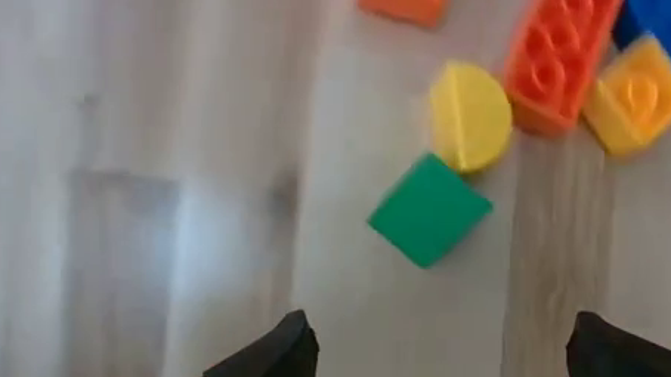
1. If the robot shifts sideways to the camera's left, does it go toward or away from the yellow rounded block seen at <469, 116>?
Away from
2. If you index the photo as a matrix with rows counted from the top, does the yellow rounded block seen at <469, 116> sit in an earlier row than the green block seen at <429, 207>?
Yes
